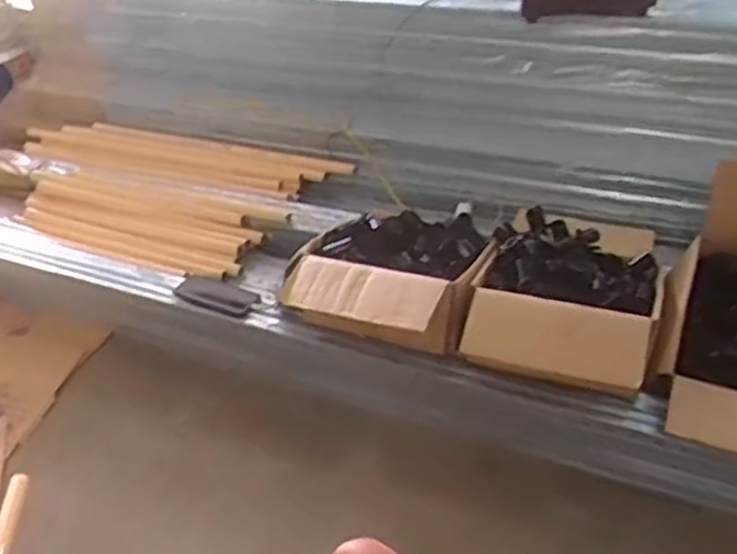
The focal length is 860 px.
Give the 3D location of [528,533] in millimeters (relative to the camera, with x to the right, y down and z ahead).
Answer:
(251, 409, 1394)

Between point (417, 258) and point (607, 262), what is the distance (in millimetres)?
339

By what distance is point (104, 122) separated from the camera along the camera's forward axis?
2216 millimetres

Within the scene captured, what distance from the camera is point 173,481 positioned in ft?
4.978

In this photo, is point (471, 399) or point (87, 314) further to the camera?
point (87, 314)

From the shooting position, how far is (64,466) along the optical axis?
1.525 metres

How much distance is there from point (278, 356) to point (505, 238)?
0.467 metres

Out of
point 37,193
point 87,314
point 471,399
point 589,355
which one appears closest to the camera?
point 589,355

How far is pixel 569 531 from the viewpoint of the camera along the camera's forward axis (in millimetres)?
1395

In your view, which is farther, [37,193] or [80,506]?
[37,193]

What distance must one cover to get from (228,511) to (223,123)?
3.442 feet

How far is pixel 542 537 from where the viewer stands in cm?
139.1

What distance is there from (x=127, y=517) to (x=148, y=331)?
1.275 ft

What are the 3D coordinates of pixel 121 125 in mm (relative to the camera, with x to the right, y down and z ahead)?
(-656, -402, 2213)

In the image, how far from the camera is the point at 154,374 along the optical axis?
1.706m

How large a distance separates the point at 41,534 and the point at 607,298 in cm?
102.7

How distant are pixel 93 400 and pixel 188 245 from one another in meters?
0.393

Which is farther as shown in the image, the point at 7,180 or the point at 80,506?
the point at 7,180

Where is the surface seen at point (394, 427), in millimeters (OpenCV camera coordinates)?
(45, 272, 1560)

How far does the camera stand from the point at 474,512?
1.416 metres

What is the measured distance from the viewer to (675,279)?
1556 millimetres

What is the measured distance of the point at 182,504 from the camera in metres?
1.472

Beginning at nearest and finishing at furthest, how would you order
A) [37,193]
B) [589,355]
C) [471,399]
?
[589,355], [471,399], [37,193]
